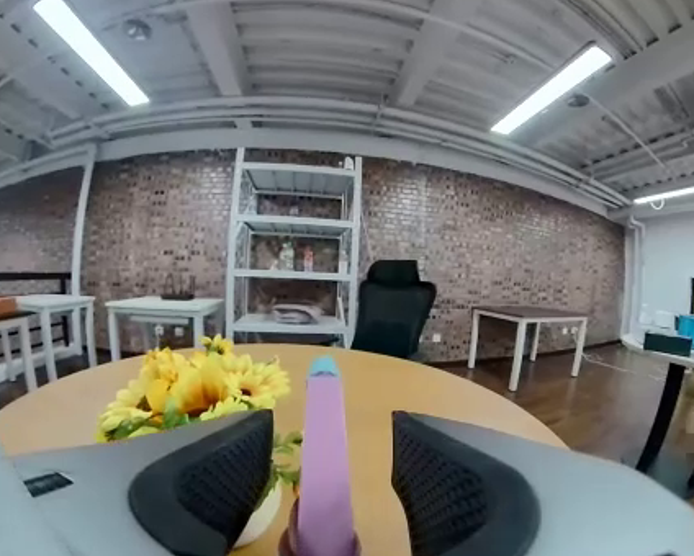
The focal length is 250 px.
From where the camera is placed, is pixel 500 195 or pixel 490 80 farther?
pixel 500 195

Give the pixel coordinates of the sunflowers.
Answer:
(187, 385)

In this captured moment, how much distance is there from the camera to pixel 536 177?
3.071m

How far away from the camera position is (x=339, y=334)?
7.050ft

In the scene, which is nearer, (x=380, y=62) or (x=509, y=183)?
(x=380, y=62)

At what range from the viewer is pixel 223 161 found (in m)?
2.543

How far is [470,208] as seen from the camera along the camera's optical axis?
2.933 meters

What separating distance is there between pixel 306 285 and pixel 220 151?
6.259ft

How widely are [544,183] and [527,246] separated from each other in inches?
41.73

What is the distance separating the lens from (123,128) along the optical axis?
6.574 feet

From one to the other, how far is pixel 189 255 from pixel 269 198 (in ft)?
3.663

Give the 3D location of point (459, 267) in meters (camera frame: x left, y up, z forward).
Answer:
(-1.365, 0.134, 2.885)

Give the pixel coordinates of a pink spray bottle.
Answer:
[326, 524]

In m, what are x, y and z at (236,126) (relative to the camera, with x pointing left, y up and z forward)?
(1.278, 1.800, 2.506)

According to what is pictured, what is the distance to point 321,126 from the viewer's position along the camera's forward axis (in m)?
2.612

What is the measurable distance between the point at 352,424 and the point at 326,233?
2.143 m

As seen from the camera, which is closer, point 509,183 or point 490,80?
point 490,80

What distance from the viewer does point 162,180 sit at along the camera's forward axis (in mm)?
2423

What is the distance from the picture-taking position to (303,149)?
261.5cm
